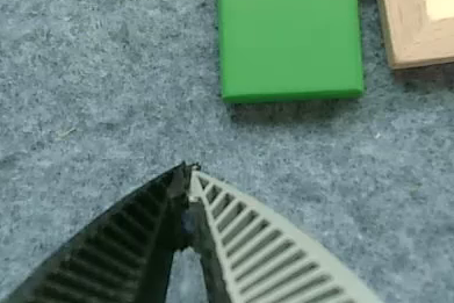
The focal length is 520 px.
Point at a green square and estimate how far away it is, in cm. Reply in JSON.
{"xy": [289, 24], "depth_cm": 13.0}
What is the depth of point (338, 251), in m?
0.132
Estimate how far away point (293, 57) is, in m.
0.129
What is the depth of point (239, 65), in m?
0.131
